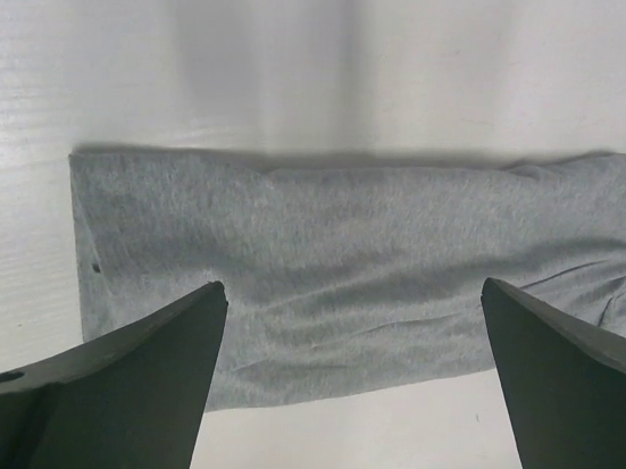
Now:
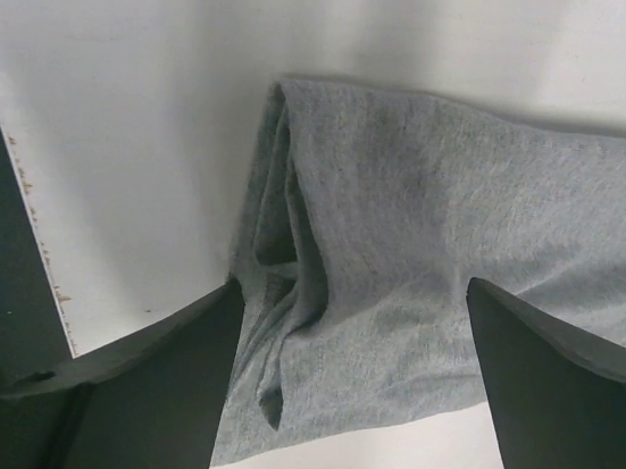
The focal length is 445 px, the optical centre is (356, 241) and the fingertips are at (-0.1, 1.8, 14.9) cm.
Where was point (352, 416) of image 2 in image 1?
[223, 395]
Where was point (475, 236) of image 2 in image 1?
[273, 250]
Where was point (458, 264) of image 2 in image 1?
[256, 270]
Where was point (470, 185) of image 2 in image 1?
[244, 214]
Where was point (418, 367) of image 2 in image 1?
[256, 353]
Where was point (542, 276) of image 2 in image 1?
[348, 278]
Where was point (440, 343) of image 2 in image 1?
[268, 332]
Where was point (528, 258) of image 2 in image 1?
[337, 264]
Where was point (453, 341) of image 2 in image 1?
[282, 331]
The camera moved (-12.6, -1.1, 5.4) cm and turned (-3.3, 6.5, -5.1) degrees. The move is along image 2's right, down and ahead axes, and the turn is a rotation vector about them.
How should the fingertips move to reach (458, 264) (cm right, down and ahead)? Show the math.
Match in image 1: (256, 270)
Lens distortion: small
With the camera's turn undone = (256, 270) rotated by (3.3, -6.5, 5.1) degrees = (200, 233)
Shift in x = 200 - 458 = -258 px
Pixels from centre = 200 - 356 = -156 px
Depth = (focal length * move right - pixels from centre * move ahead) / shift = (445 * (-12.6) - (-156) * 5.4) / (-258) = (-5607 - (-842.4)) / (-258) = -4764.6 / (-258) = 18.5 cm
Right of the camera = (x - centre x) * depth / focal length = (458 - 356) * 18.5 / 445 = 4.2 cm
Down from the camera = (y - centre y) * depth / focal length = (264 - 241) * 18.5 / 445 = 1.0 cm
From the fingertips = (right, down, depth) - fingertips = (4.2, 1.0, 18.5) - (-0.1, 1.8, 14.9) = (4.3, -0.8, 3.6) cm
Is that point where the fingertips would close? no
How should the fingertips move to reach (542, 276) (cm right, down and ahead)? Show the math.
Match in image 1: (348, 278)
Lens distortion: small
With the camera's turn undone = (348, 278) rotated by (3.3, -6.5, 5.1) degrees = (295, 249)
Shift in x = 295 - 542 = -247 px
Pixels from centre = 295 - 356 = -61 px
Depth = (focal length * move right - pixels from centre * move ahead) / shift = (445 * (-12.6) - (-61) * 5.4) / (-247) = (-5607 - (-329.4)) / (-247) = -5277.6 / (-247) = 21.4 cm
Right of the camera = (x - centre x) * depth / focal length = (542 - 356) * 21.4 / 445 = 8.9 cm
Down from the camera = (y - centre y) * depth / focal length = (276 - 241) * 21.4 / 445 = 1.7 cm
From the fingertips = (right, down, depth) - fingertips = (8.9, 1.7, 21.4) - (-0.1, 1.8, 14.9) = (9.0, -0.1, 6.5) cm
Is that point where the fingertips would close? no
